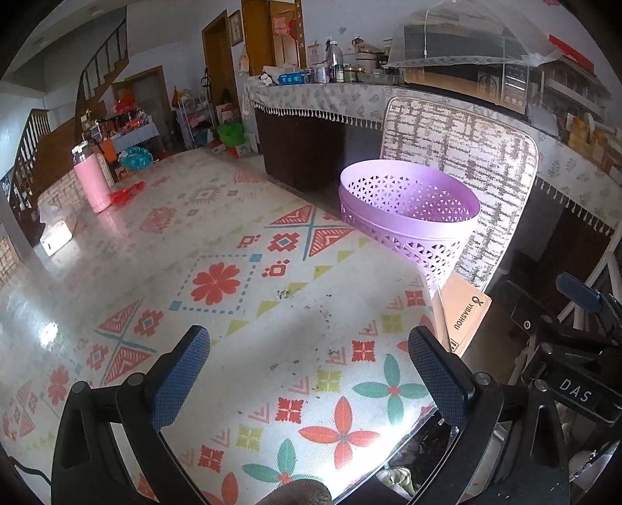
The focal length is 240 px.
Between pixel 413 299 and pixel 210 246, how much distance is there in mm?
227

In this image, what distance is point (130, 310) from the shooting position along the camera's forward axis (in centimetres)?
20.1

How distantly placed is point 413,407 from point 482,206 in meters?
0.513

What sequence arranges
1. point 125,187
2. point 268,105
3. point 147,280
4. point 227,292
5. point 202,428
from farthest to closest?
point 268,105, point 125,187, point 147,280, point 227,292, point 202,428

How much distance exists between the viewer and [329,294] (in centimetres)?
20.4

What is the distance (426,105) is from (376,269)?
50.5 centimetres

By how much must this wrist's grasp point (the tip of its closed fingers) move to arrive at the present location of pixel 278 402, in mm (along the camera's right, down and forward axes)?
(-21, 62, 9)

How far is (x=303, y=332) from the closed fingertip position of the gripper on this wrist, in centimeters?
5.4

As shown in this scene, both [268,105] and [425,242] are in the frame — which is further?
[268,105]

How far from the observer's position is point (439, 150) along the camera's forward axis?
0.470 metres

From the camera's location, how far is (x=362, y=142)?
162.1cm

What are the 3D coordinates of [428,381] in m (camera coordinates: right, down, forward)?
(0.048, 0.050, 0.079)

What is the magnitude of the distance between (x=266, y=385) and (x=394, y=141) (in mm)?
623

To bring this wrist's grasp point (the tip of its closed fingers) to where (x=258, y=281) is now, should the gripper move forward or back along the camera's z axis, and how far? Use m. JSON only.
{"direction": "forward", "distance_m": 0.091}

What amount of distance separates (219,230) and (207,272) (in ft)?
0.243

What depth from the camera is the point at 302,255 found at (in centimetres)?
24.3

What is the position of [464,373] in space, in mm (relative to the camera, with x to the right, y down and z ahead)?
(54, 40, 64)

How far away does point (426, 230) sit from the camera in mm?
232

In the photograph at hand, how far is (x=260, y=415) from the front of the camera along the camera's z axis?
132mm

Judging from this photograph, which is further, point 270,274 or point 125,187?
point 125,187

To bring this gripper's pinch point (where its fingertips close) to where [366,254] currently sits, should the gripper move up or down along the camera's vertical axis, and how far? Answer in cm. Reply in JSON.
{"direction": "up", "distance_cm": 3.9}

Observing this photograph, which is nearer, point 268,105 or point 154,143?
point 268,105

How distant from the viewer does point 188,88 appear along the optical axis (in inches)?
127.37

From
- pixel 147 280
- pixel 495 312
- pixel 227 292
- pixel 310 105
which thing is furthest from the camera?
pixel 310 105

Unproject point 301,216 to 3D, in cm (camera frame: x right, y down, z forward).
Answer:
(-1.1, -5.2, 29.5)

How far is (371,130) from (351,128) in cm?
19.1

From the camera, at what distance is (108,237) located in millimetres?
320
